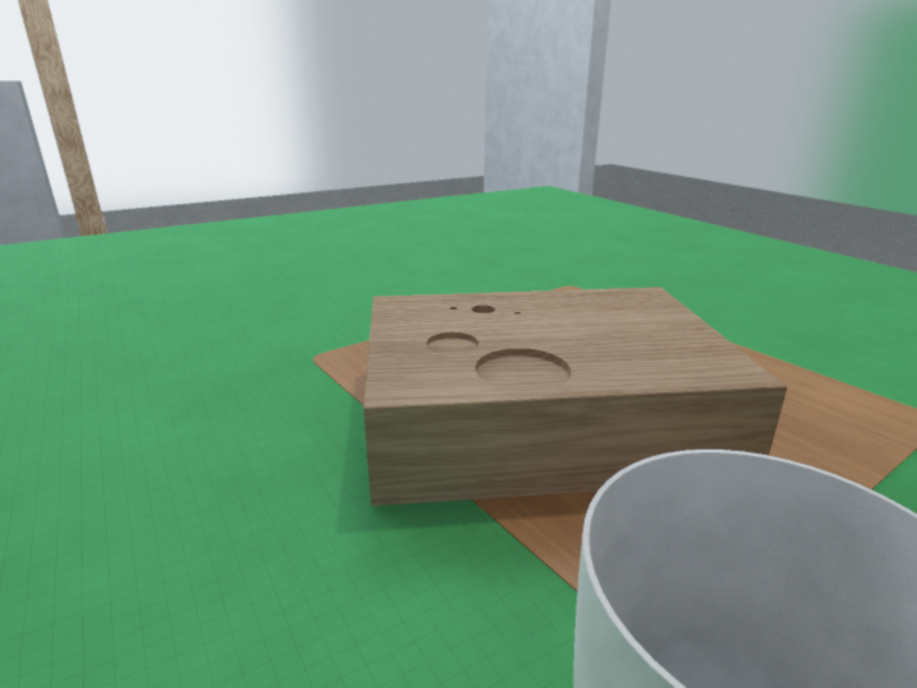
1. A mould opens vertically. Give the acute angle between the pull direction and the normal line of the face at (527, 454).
90 deg
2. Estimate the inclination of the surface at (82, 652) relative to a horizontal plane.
0 deg
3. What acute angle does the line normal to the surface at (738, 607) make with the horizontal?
4 deg
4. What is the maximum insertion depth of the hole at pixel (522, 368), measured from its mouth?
4 mm
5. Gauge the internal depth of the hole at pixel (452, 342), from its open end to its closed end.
4 mm
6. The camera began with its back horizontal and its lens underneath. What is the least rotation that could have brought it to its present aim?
65 deg
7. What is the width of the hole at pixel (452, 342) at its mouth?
28 mm
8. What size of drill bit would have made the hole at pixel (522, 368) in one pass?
47 mm
